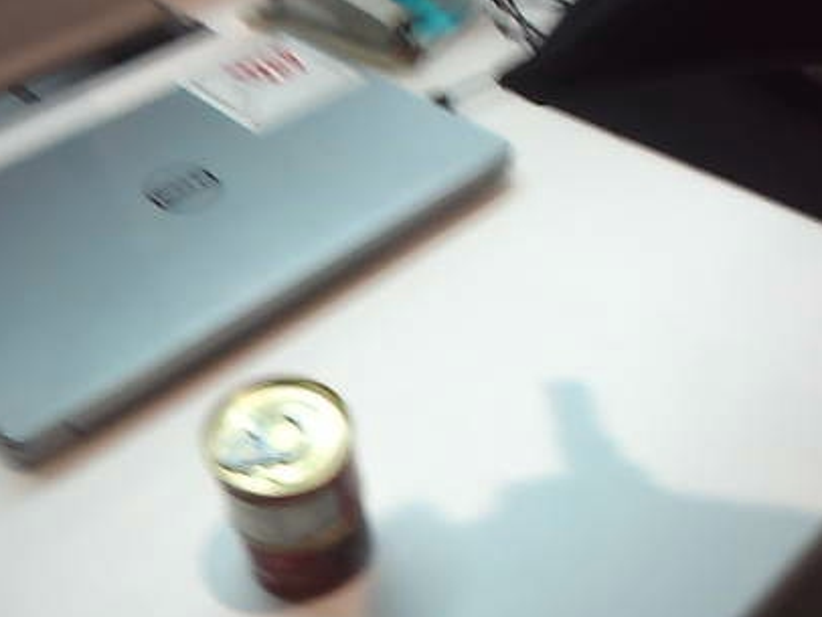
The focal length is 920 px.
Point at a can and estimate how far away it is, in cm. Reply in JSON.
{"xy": [280, 437], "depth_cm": 33.2}
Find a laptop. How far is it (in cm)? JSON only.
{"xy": [63, 282], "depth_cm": 48.3}
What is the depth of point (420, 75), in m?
0.647
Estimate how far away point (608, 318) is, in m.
0.462
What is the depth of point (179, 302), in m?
0.463
